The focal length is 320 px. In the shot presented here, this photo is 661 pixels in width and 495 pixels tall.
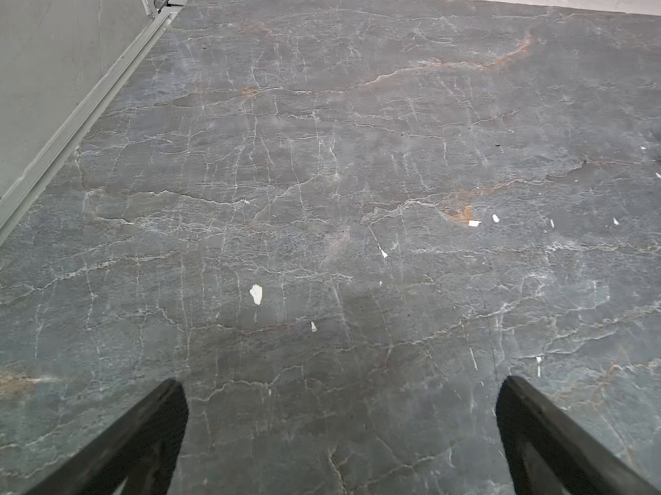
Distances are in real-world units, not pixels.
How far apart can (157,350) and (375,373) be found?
0.103 m

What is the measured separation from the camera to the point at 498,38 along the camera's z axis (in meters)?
0.278

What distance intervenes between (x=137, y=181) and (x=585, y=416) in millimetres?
264

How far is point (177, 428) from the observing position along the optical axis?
97 mm

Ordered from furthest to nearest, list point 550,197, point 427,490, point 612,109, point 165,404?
point 612,109
point 550,197
point 427,490
point 165,404

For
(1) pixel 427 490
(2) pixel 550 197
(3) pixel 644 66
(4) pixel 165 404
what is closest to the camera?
(4) pixel 165 404

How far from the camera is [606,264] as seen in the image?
173 millimetres

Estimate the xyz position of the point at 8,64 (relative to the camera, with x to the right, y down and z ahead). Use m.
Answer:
(-0.249, -0.133, 0.245)

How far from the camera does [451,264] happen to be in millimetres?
175

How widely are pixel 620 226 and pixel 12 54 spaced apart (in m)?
0.444

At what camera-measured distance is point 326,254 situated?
0.588ft

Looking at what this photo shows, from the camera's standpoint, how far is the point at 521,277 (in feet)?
0.561

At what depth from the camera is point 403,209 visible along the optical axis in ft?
0.630

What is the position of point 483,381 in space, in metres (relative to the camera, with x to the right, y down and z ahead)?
(0.070, 0.056, 0.148)

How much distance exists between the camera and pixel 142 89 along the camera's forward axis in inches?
9.79

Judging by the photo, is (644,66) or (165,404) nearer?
(165,404)

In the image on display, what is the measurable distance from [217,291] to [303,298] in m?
0.045

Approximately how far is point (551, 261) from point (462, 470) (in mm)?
111

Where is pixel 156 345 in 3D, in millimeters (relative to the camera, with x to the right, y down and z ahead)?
(-82, 43, 159)

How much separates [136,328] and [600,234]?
25.7cm

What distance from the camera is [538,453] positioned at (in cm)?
7.8

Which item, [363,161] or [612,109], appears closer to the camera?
[363,161]
